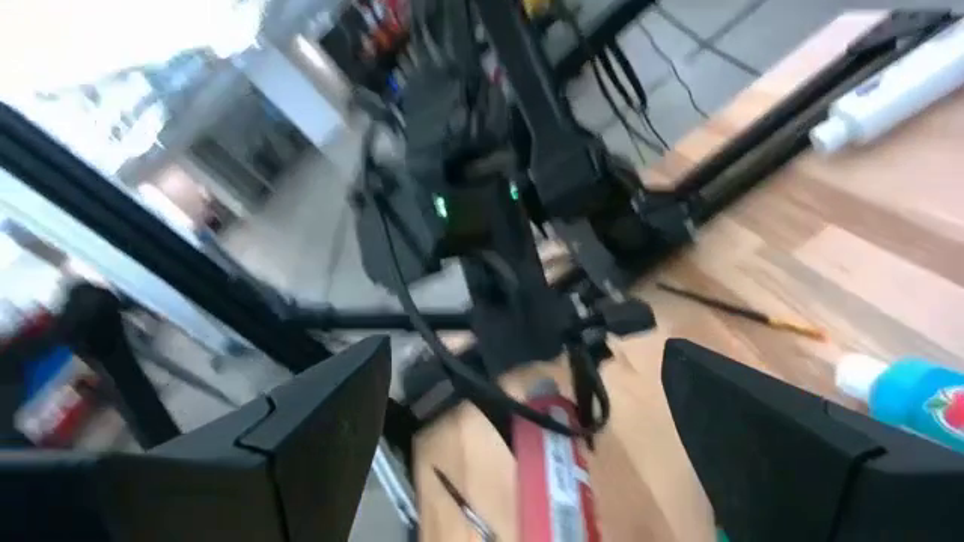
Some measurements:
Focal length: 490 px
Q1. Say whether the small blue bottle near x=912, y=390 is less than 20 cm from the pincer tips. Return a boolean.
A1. false

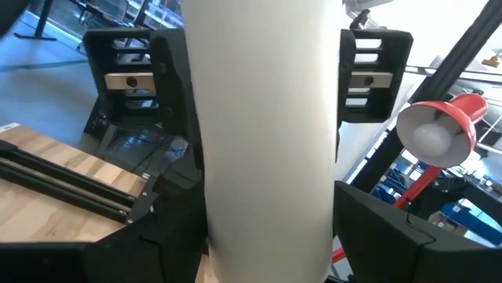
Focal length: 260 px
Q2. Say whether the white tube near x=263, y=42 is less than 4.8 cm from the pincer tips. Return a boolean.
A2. false

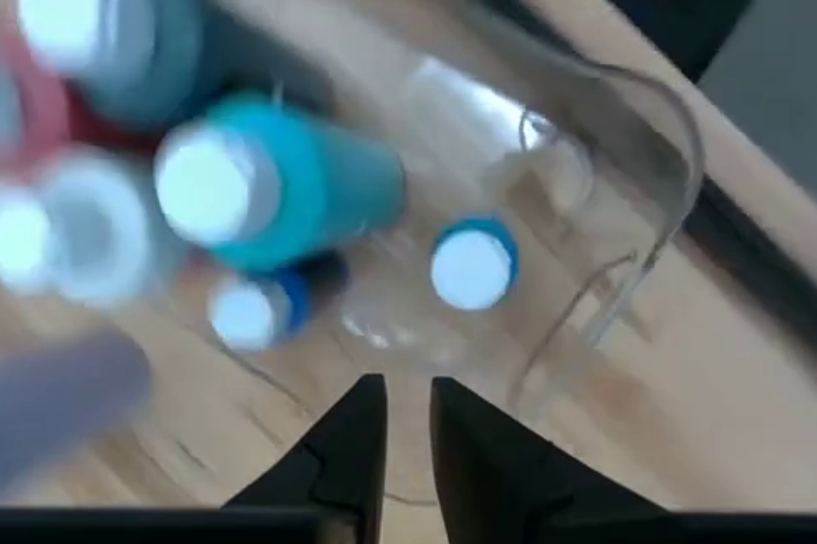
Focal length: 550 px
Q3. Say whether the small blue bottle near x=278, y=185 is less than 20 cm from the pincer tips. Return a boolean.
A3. true

